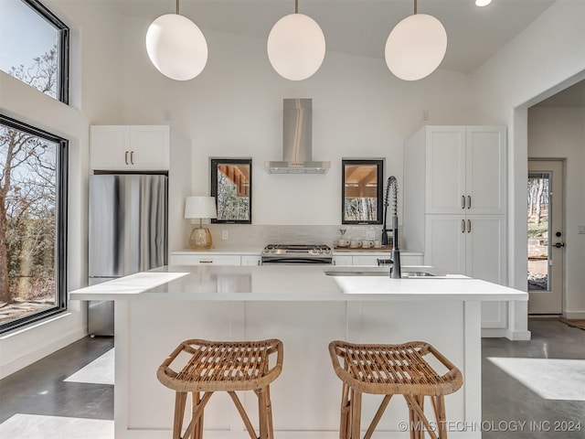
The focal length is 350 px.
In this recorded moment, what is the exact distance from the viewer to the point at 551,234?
15.1ft

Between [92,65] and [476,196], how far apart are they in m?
4.26

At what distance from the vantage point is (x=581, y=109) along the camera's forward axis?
450cm

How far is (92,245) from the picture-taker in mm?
3520

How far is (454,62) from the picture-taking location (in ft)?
13.5

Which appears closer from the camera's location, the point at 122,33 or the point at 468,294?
the point at 468,294

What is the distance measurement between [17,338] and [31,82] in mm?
2117

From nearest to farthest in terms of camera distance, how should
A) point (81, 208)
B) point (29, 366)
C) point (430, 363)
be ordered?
point (430, 363) → point (29, 366) → point (81, 208)

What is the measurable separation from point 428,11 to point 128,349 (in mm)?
3695

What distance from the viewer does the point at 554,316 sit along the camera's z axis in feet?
14.8

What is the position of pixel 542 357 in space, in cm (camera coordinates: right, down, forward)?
(220, 121, 306)

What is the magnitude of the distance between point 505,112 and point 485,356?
247 centimetres

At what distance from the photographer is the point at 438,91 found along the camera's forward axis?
436 cm

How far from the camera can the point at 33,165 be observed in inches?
120

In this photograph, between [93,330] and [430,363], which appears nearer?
[430,363]

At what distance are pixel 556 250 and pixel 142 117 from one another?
5614 mm

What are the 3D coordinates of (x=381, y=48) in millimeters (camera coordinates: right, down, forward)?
(1063, -2034, 4152)

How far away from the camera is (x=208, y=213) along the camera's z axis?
13.1 ft

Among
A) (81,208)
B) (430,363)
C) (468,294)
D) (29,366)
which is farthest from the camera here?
(81,208)

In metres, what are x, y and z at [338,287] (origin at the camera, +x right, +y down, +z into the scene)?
(0.20, 0.30, 1.53)

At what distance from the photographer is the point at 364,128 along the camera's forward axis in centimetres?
438

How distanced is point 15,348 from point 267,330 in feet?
7.56

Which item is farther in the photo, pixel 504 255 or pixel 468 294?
pixel 504 255
